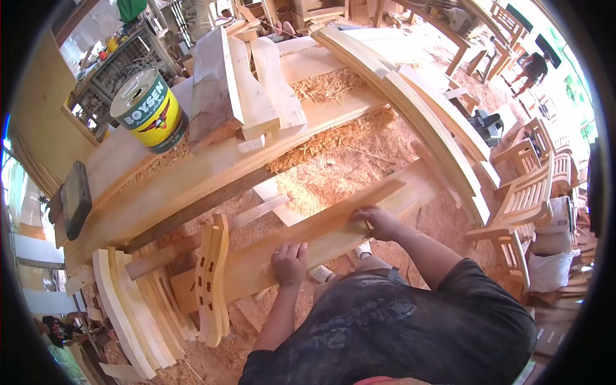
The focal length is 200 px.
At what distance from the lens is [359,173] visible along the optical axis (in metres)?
1.42

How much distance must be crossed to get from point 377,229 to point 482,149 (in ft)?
2.04

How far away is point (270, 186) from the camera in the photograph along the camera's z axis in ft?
4.01

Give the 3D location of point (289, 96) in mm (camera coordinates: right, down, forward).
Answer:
(-43, -231, 471)

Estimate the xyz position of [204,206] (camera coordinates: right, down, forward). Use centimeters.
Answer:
(-30.9, 6.2, 54.4)

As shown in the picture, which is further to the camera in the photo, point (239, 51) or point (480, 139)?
point (480, 139)

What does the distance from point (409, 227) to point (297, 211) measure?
831 mm

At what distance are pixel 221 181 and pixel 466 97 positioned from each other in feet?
6.94

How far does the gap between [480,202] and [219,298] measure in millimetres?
996

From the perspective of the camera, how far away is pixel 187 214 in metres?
0.53

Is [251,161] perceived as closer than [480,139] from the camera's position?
Yes

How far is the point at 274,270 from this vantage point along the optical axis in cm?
51.5

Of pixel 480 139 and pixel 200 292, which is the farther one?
pixel 480 139

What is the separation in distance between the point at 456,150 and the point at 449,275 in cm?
46.2

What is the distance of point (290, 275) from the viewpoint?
19.02 inches

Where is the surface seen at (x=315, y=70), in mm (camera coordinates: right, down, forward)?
(32, -387, 576)

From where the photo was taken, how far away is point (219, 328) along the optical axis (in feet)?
1.50

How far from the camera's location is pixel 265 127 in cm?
40.9

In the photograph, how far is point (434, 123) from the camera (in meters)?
0.52

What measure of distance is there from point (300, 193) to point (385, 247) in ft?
2.56

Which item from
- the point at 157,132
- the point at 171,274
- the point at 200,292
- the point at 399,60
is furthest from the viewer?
the point at 399,60

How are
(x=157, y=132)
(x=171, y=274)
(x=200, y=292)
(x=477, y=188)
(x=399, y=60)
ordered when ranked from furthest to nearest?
(x=399, y=60), (x=171, y=274), (x=477, y=188), (x=200, y=292), (x=157, y=132)

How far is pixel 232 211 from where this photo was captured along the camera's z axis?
4.599ft
